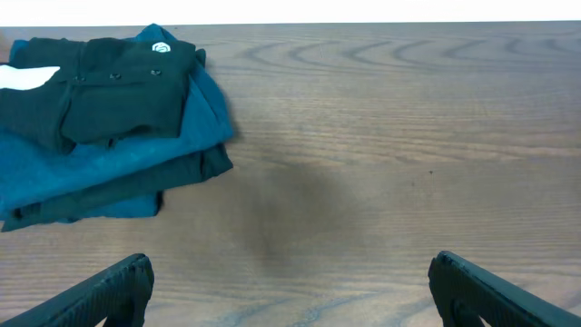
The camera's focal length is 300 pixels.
**How much reach is still needed along the approach axis to get level with the black garment @ (112, 98), in centimetres?**
26.0 centimetres

**What distance lies between the cloth @ (43, 175) and the tips of the gripper, in centimetres?**
35.9 centimetres

**Tell me which way, left or right, the TCP should go for the black garment @ (112, 98).**
left

